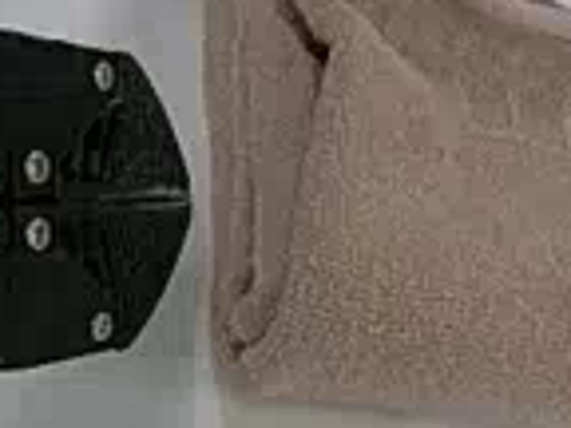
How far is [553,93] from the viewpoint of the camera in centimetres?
34.1

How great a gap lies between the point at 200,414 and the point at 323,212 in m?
0.06

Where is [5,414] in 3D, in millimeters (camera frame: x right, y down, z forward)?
(-63, 47, 222)

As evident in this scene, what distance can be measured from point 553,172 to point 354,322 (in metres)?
0.13

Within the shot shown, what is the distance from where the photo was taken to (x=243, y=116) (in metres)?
0.28

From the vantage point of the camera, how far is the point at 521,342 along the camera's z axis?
0.25 metres

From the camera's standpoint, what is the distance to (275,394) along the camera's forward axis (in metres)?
0.24

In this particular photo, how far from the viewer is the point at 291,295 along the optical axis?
0.23m

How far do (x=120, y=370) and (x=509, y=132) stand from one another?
0.17 m

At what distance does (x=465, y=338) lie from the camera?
245 mm

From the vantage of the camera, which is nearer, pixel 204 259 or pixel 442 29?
pixel 204 259

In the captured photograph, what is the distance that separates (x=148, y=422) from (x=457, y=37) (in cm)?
19.0

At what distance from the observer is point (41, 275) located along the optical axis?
174 mm

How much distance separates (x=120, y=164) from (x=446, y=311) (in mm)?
101

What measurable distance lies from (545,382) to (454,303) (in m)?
0.04

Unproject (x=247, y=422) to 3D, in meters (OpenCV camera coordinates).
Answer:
(-0.009, 0.057, 0.245)

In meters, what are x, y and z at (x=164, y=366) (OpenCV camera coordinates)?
(-0.031, 0.041, 0.245)

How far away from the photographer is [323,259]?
0.24 m

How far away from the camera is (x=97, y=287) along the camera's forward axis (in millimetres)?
188
